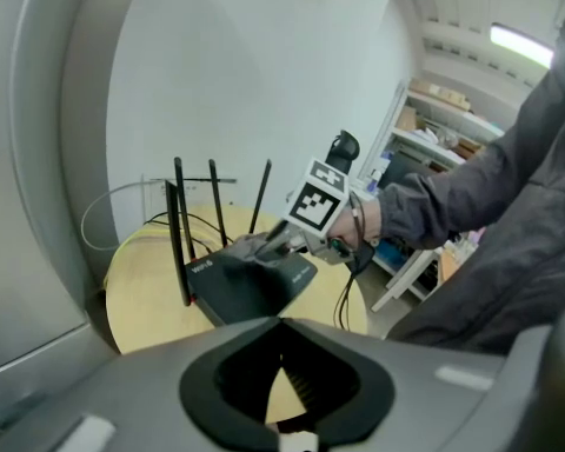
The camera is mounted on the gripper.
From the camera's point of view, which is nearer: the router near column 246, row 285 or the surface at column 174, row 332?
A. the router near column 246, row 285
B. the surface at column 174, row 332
B
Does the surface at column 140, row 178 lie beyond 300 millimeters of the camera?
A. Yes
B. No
A
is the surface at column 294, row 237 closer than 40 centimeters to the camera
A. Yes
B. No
A
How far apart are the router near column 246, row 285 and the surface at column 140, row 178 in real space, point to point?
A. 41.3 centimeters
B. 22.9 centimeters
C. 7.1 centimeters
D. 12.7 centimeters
A
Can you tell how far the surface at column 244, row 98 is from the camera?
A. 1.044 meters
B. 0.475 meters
B
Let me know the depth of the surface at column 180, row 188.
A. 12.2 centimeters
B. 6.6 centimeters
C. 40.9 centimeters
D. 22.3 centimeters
D
